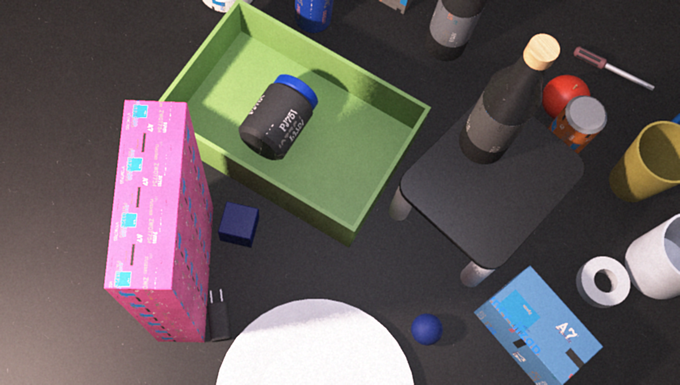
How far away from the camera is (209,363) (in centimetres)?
93.8

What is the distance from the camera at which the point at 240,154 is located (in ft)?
3.375

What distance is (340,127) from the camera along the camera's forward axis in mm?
1054

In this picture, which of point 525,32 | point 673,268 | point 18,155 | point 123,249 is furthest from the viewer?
point 525,32

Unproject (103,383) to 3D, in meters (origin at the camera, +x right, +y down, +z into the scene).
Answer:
(-0.286, 0.232, 0.920)

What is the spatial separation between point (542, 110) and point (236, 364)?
0.555 m

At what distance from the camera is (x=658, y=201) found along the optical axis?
41.67 inches

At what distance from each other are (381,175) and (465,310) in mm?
212

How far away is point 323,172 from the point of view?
3.379 ft

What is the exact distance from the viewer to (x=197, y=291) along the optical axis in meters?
0.850

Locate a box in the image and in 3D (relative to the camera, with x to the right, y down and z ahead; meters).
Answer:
[538, 330], at (0.237, 0.164, 0.906)

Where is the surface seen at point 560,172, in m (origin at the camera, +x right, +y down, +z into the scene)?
(0.273, -0.025, 0.940)

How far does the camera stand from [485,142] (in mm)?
879

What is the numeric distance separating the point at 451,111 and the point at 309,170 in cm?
22.4

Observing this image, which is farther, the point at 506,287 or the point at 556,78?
the point at 556,78

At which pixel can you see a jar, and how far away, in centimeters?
(278, 117), 97.5 centimeters

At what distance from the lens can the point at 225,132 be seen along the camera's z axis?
3.404 ft

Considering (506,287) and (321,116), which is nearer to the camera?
(506,287)

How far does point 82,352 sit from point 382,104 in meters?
0.504
